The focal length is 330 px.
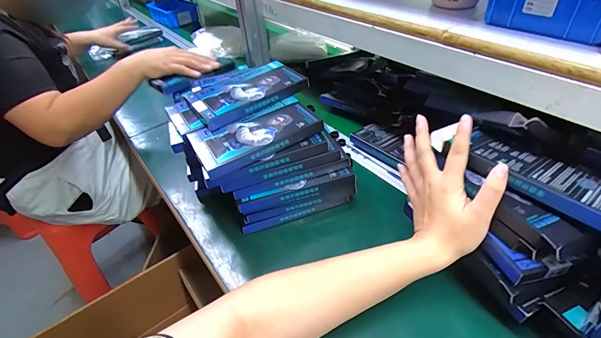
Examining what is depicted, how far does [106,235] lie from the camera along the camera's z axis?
1.351 m

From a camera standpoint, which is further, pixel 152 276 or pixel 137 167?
pixel 137 167

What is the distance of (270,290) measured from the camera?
32.5 centimetres

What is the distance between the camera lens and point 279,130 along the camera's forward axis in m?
0.428

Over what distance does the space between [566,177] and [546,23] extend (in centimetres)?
16.5

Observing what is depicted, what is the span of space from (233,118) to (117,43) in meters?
0.970

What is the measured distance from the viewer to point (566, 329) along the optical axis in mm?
304

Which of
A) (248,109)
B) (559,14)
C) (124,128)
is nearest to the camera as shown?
(559,14)

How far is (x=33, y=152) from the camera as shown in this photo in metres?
0.734

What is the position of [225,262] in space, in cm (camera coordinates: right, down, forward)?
(-10.4, 12.8, 44.8)

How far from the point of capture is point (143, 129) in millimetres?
726

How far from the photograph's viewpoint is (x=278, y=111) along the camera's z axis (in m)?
0.465

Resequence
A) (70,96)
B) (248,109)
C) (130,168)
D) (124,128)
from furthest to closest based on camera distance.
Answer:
(130,168) > (124,128) > (70,96) > (248,109)

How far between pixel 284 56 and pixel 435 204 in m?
0.694

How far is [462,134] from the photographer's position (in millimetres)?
357

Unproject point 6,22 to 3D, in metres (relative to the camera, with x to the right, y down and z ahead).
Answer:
(-0.569, -0.283, 0.631)

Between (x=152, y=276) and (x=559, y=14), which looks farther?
(x=152, y=276)

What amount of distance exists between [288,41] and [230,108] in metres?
0.537

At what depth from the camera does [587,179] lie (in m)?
0.335

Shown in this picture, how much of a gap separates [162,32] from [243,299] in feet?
3.718

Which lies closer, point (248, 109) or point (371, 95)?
point (248, 109)

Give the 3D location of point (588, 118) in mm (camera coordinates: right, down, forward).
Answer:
(275, -48, 311)

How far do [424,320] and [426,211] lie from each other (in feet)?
0.400
